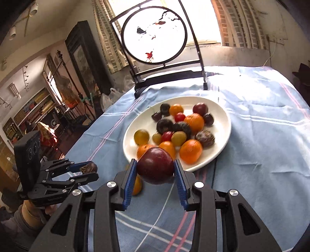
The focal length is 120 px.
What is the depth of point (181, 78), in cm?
49.9
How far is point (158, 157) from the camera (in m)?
0.115
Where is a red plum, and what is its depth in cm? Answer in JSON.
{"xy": [155, 167], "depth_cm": 11.0}
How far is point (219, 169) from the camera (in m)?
0.180
